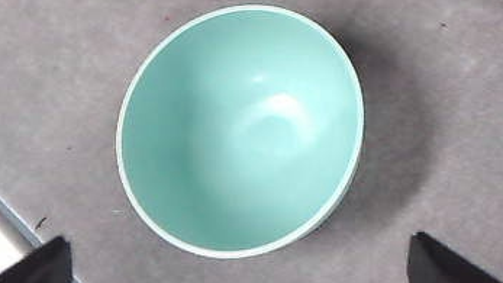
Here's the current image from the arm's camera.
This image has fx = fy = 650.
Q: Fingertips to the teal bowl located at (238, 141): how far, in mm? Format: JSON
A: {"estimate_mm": 226}
